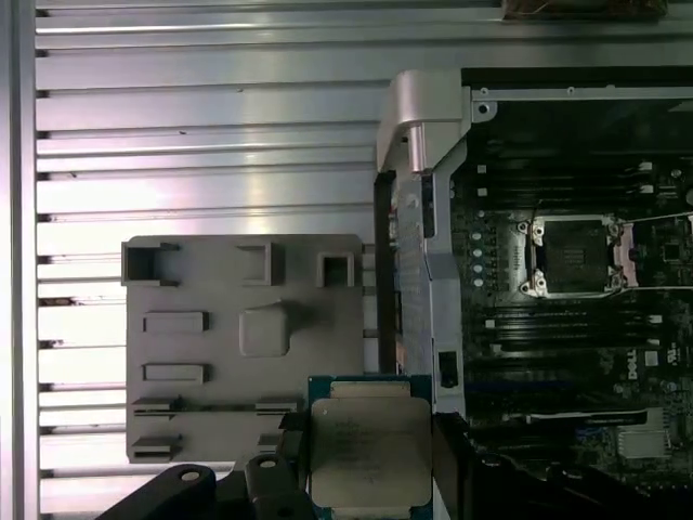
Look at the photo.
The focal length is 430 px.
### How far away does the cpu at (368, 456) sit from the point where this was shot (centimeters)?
14.5 cm, roughly.

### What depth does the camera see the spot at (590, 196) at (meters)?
Approximately 0.388 m.

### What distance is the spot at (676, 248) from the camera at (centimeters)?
Close to 39.0 cm.

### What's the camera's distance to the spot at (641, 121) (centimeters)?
About 30.2 cm.

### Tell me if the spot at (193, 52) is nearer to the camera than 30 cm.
no

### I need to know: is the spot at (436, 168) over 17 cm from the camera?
yes

